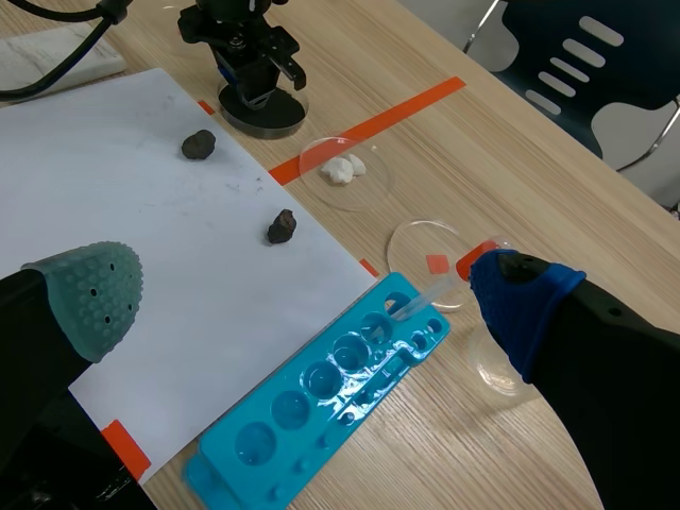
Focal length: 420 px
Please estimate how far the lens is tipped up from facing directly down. 34 degrees
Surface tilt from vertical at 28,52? 89 degrees
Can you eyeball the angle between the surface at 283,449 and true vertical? 81 degrees
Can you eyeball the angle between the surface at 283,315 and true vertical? 89 degrees
